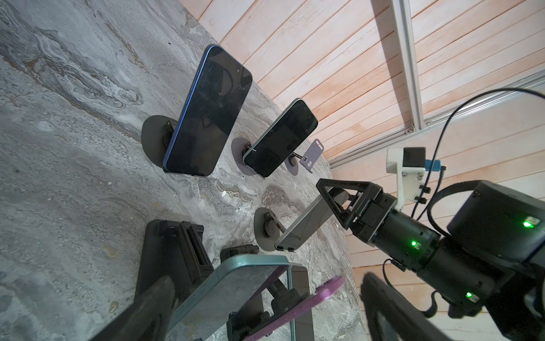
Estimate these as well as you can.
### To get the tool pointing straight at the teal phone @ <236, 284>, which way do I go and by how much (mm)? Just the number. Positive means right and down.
-23, 41

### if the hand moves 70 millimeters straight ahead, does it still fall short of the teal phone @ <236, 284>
No

